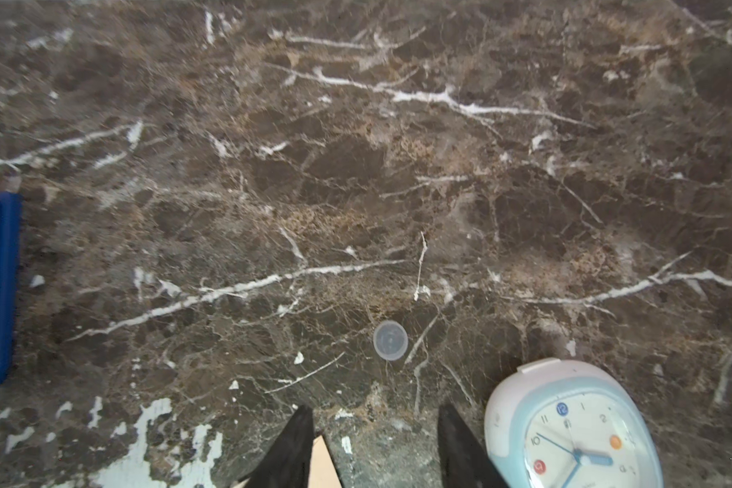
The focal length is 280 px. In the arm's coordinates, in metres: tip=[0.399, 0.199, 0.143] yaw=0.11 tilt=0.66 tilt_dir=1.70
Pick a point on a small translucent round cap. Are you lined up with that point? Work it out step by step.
Small translucent round cap: pixel (390, 339)
Going straight down, the gripper lands at: (373, 338)
Offset right in the picture ≈ 0.013 m
Offset up in the picture ≈ -0.001 m
Picture right, in the arm's axes = (cos(yaw), sin(yaw)) = (cos(0.11), sin(0.11)) = (0.994, 0.110)
Picture up, in the arm's axes = (-sin(yaw), cos(yaw)) = (-0.110, 0.994)
Move = offset right × picture right + offset up × picture up = 0.013 × (0.994, 0.110) + (-0.001) × (-0.110, 0.994) = (0.013, 0.000) m
Target = tip + move = (0.399, 0.199) + (0.013, 0.000) = (0.412, 0.199) m
Length of the move = √(0.013² + 0.000²) = 0.013 m
Lined up (within 0.02 m)? 0.013 < 0.02, so yes
